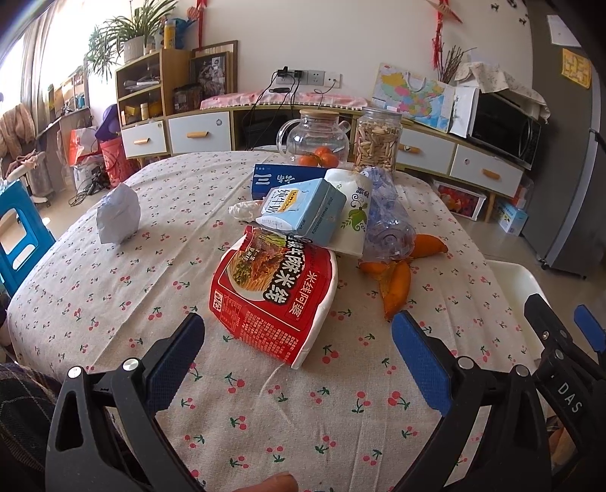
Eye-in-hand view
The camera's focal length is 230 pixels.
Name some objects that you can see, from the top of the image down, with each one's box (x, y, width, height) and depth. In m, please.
- glass jar: [354, 107, 48, 65], 0.386 m
- glass pitcher: [276, 109, 75, 59], 0.438 m
- red tomato: [320, 153, 19, 15], 0.464 m
- red tomato: [297, 155, 21, 12], 0.456 m
- dark blue box: [251, 163, 76, 37], 0.305 m
- clear plastic bottle: [361, 167, 55, 95], 0.220 m
- light blue milk carton: [256, 178, 90, 69], 0.184 m
- crumpled white plastic bag: [97, 183, 44, 61], 0.241 m
- crumpled white plastic bag: [228, 200, 35, 23], 0.298 m
- red instant noodle package: [209, 226, 129, 143], 0.165 m
- orange sweet potato: [409, 234, 39, 24], 0.258 m
- orange sweet potato: [380, 261, 31, 60], 0.201 m
- orange sweet potato: [359, 262, 29, 18], 0.230 m

